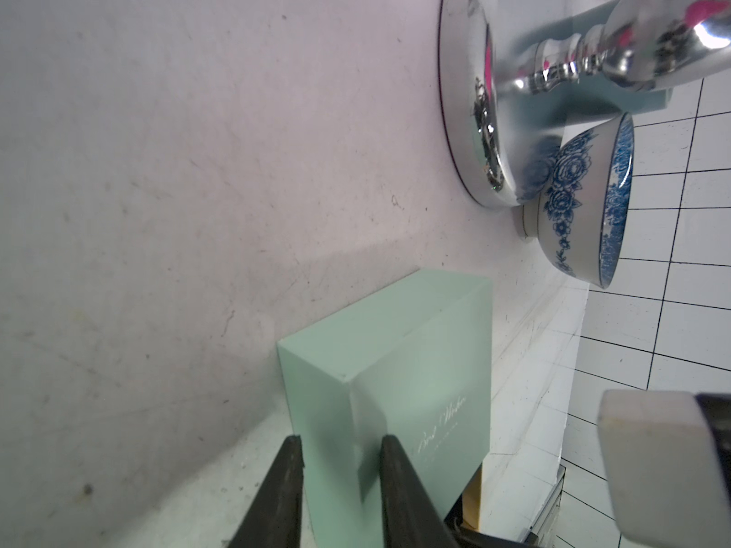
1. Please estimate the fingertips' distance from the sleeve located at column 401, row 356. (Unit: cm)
3.6 centimeters.
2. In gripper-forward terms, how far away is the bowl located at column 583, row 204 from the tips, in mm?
136 millimeters.
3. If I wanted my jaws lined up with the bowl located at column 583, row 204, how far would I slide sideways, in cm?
Right: 17.0 centimeters.
